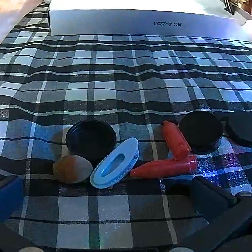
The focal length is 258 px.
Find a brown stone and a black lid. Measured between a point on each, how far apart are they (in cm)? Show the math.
Brown stone: at (72, 169), depth ~ 15.1 cm
Black lid: at (90, 138), depth ~ 17.2 cm
Gap across the image ~ 2.0 cm
Depth gap = 17.2 - 15.1 = 2.1 cm
Distance = sqrt(gap across the image**2 + depth gap**2) = sqrt(2.0**2 + 2.1**2) = 2.9 cm
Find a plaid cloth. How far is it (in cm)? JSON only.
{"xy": [127, 79], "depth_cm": 24.2}
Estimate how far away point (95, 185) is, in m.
0.147
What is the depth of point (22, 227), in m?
0.132
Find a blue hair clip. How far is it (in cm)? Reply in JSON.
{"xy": [114, 163], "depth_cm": 15.6}
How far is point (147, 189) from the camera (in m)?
0.151
